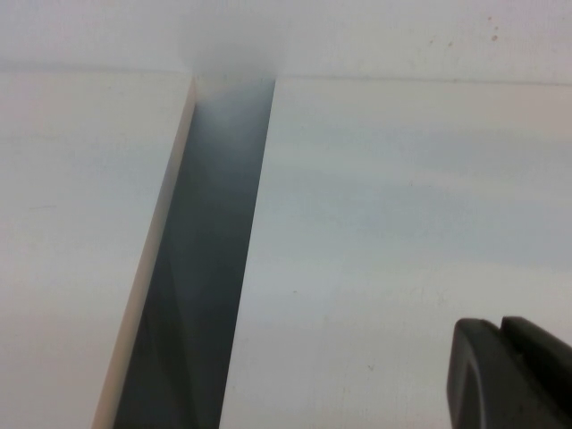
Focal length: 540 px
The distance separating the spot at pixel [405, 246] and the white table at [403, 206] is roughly 4.7 cm.
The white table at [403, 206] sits 45.8 cm from the camera.
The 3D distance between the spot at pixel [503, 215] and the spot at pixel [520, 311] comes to 9.9 cm.
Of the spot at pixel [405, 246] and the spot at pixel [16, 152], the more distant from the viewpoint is the spot at pixel [16, 152].
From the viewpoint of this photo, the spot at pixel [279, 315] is 37.8 cm away.
